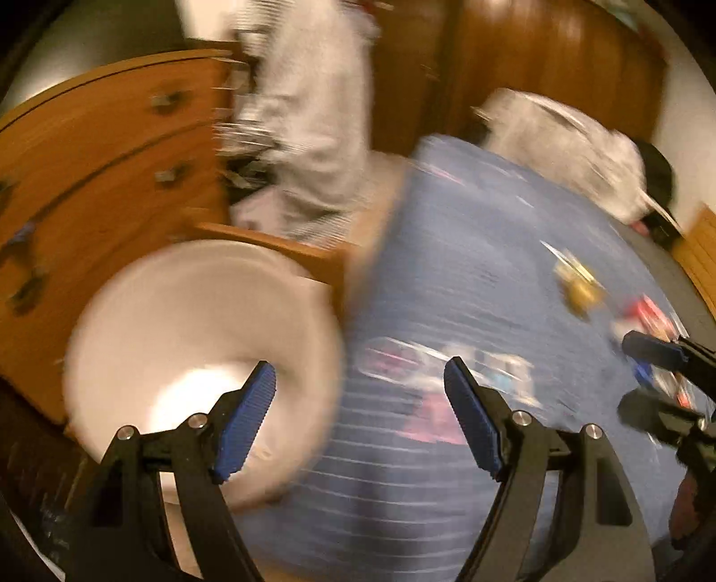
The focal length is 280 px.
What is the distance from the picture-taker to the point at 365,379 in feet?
0.653

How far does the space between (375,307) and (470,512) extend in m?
0.193

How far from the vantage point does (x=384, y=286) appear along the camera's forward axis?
0.930ft

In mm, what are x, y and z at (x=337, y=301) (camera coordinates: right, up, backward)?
(-22, -2, -276)

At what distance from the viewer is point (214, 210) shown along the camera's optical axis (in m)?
0.651

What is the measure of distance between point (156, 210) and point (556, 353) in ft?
2.403

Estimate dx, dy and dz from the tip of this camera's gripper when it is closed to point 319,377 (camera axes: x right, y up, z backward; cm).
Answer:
(-2.6, -1.5, -3.8)

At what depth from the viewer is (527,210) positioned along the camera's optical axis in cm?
53.8

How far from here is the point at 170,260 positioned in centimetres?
23.1

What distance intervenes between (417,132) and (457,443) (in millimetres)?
2494

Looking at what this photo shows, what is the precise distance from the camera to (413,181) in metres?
0.526

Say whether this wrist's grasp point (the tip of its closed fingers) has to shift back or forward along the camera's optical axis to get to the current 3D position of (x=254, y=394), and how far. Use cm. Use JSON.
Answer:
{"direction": "back", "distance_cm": 4.1}

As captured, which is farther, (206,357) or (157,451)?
(206,357)

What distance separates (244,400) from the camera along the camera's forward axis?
83 millimetres

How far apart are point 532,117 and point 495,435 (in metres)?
1.618

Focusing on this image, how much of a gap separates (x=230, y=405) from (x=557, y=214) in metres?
0.831

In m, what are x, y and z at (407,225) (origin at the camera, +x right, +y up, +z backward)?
(0.067, 0.104, -0.379)

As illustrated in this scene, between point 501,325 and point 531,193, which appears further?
point 531,193

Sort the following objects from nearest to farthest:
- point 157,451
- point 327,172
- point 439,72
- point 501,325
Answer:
point 157,451, point 501,325, point 327,172, point 439,72

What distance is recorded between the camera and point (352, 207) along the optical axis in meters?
1.300

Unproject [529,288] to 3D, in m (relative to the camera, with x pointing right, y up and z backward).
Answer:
(0.223, 0.014, -0.316)

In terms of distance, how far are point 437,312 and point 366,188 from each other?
1317 mm

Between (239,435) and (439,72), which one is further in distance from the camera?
(439,72)

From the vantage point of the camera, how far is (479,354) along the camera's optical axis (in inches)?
8.91

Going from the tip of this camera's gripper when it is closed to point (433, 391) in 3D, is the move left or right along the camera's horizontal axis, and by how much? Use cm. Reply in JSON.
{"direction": "right", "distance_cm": 5.3}

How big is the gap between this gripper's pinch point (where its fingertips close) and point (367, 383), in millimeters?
70

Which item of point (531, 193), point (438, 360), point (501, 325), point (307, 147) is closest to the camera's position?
point (438, 360)
